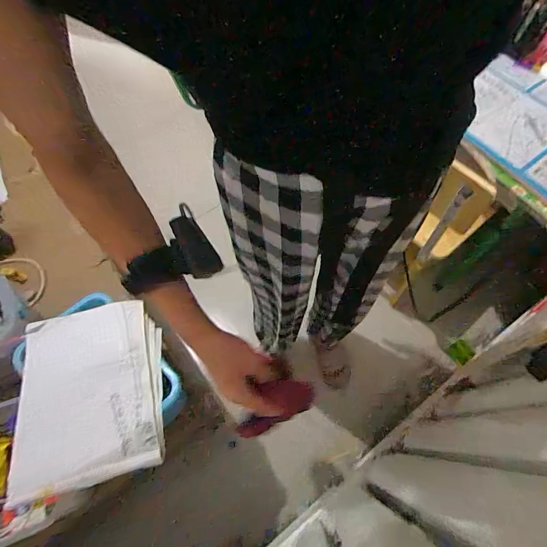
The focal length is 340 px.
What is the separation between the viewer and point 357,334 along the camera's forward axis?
1.191 metres

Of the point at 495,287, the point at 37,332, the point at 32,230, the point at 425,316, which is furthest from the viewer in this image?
the point at 425,316

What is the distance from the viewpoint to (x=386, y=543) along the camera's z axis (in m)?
0.534

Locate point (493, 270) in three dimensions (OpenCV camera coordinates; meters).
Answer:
(0.717, -0.009, 1.070)

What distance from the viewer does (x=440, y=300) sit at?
1.174 meters

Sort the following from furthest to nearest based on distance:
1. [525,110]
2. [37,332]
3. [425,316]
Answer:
[425,316] → [525,110] → [37,332]

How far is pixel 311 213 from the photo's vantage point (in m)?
0.368

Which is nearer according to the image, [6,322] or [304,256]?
[304,256]

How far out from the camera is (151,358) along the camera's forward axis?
0.595m

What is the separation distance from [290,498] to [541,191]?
1.032 meters

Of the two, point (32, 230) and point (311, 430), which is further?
point (311, 430)

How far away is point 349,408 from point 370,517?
0.489 metres

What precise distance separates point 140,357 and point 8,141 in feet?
3.109

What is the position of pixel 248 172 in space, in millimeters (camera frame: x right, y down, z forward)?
(-26, -110, 378)

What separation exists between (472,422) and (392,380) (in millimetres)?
558

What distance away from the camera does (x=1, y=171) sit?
1.009m

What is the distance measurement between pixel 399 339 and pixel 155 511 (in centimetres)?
89.4

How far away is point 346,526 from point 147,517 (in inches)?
19.26

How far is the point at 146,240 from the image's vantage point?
0.370 m

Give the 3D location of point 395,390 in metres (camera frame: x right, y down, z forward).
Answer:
(0.410, 0.391, 1.096)

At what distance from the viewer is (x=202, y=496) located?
0.906 metres

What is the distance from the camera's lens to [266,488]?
3.232 ft
